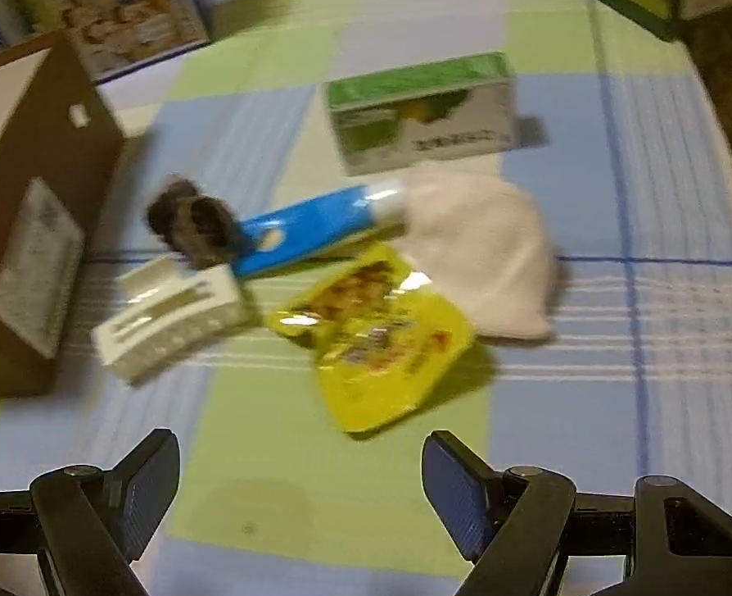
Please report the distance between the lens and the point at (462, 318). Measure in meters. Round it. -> ~0.28 meters.
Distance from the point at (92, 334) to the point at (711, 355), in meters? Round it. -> ~0.36 meters.
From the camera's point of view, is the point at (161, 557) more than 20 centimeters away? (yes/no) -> Yes.
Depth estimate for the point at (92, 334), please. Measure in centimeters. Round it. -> ~36 centimeters.
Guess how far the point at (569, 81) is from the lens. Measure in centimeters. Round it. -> ~41 centimeters.
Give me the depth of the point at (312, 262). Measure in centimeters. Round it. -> ~36 centimeters.
